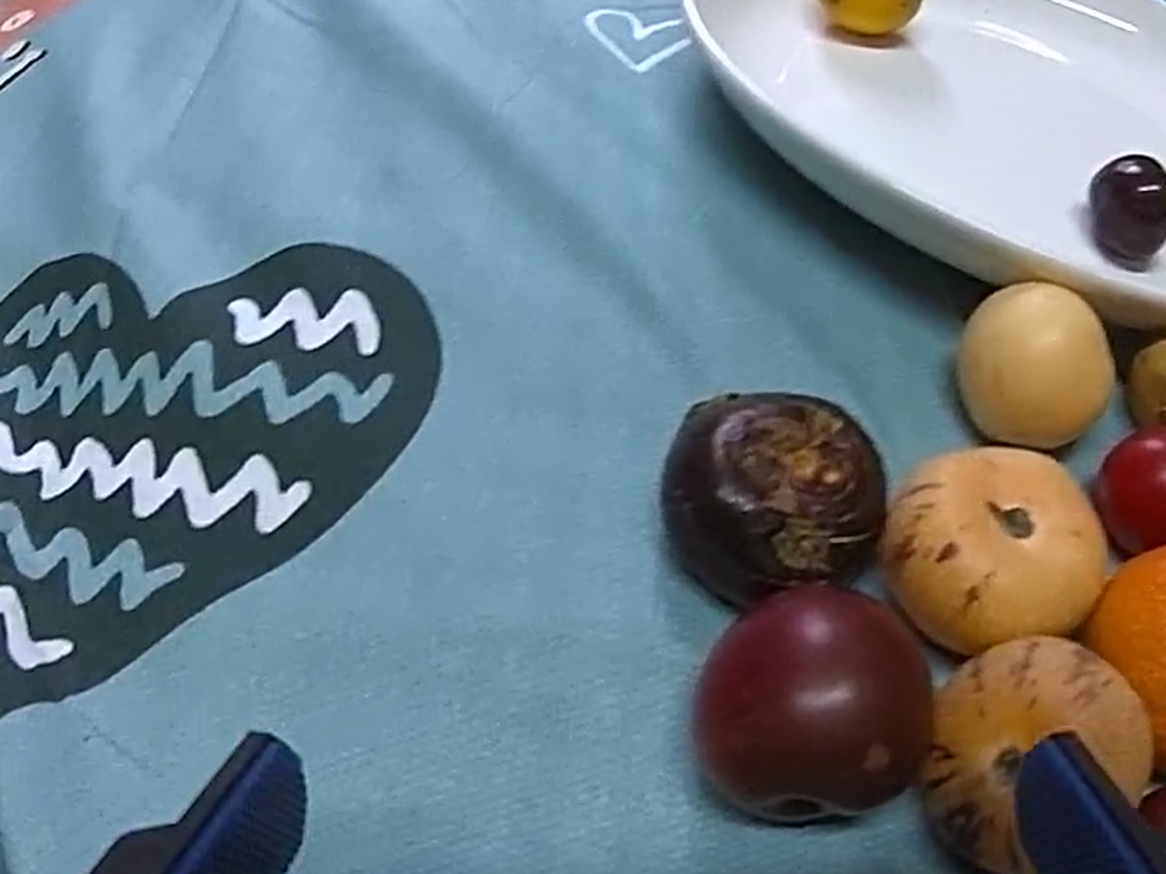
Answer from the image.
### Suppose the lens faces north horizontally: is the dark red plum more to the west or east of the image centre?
East.

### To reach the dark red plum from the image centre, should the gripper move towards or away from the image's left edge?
Away from.

